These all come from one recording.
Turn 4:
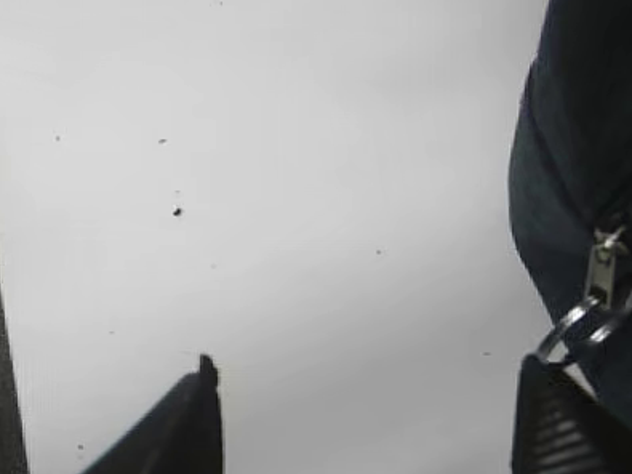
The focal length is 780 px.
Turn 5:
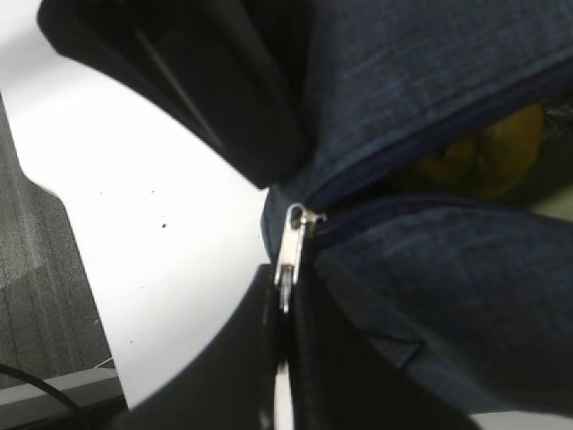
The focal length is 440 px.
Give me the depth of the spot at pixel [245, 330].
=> 0.083 meters
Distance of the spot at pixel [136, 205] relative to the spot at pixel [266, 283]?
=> 0.274 meters
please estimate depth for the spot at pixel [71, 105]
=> 0.416 meters
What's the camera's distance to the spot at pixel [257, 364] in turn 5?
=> 0.073 meters
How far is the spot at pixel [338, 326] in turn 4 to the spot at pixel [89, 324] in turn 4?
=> 0.085 meters
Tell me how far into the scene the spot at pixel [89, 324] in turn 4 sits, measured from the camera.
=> 0.266 meters
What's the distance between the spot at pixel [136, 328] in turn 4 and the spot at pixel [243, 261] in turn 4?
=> 0.041 meters
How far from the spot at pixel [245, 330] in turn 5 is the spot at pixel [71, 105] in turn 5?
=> 0.402 meters
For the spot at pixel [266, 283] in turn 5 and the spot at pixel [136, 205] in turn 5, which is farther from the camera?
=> the spot at pixel [136, 205] in turn 5
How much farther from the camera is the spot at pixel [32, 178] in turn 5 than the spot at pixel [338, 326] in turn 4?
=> 0.140 meters
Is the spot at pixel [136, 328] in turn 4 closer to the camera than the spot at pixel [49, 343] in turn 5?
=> yes
